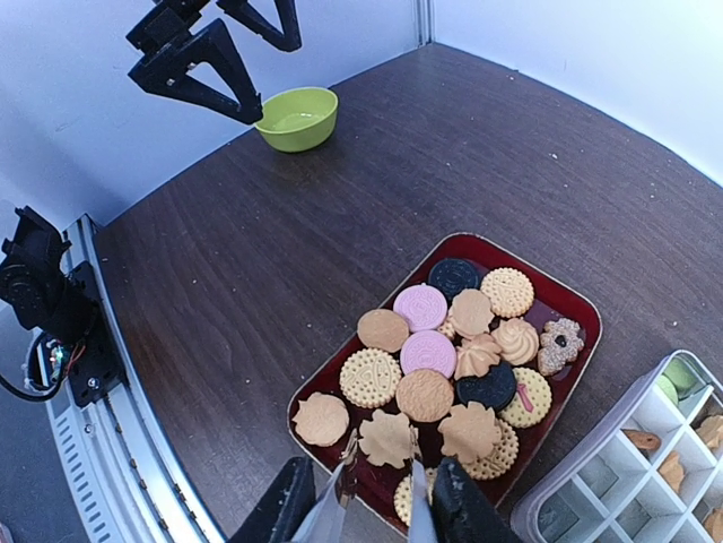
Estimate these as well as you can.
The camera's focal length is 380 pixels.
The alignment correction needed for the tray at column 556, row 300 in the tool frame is 16.5cm right and 6.3cm down.
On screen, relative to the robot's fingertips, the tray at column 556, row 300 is higher.
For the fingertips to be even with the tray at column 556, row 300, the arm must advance 21.2cm.
